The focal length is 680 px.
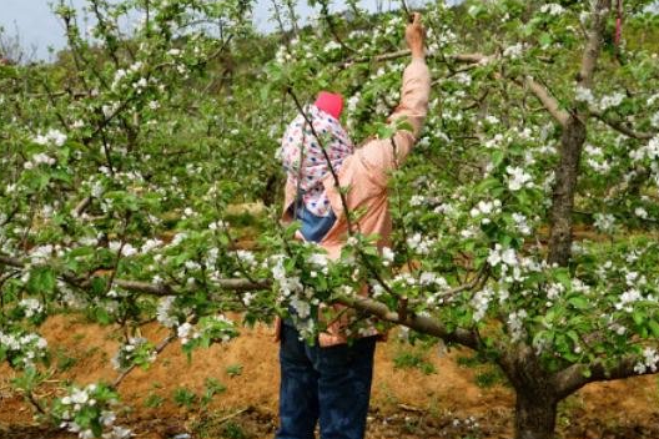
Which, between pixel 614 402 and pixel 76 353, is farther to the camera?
pixel 76 353

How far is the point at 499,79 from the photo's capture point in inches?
124

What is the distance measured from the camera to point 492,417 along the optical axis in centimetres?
574

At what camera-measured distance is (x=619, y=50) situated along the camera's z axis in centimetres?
395

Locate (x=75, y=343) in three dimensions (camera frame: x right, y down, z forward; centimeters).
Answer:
(-266, 130, 718)

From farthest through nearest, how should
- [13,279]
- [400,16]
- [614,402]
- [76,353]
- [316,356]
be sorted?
[76,353]
[614,402]
[400,16]
[316,356]
[13,279]

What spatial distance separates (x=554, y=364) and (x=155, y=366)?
15.3 ft

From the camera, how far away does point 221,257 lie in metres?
2.77

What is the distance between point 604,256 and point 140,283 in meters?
2.38

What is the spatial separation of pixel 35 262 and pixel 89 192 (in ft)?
2.11

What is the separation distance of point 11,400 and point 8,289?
165 inches

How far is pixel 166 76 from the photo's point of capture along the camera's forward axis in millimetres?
5155

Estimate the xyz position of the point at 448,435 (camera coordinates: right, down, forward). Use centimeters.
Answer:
(95, 173, 544)

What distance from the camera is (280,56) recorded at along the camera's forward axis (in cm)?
290

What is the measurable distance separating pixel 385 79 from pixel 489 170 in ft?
3.50

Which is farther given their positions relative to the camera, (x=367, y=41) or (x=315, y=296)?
(x=367, y=41)

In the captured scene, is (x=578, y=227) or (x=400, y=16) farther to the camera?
(x=578, y=227)

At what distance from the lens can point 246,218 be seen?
10793 mm

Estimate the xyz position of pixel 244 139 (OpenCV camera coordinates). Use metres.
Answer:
(-0.93, -0.88, 7.38)

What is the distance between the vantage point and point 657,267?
11.3 ft

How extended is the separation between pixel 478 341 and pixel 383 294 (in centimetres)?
97

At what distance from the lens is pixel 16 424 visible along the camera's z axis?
5913 millimetres

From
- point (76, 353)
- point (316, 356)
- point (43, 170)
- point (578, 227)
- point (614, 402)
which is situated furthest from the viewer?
point (578, 227)
